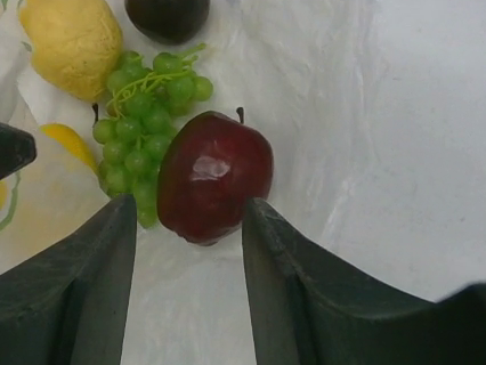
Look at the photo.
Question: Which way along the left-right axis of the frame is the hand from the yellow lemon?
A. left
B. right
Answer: B. right

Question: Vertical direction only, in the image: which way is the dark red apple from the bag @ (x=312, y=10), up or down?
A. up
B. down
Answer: B. down

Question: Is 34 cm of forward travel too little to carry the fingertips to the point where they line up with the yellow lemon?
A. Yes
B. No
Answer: B. No

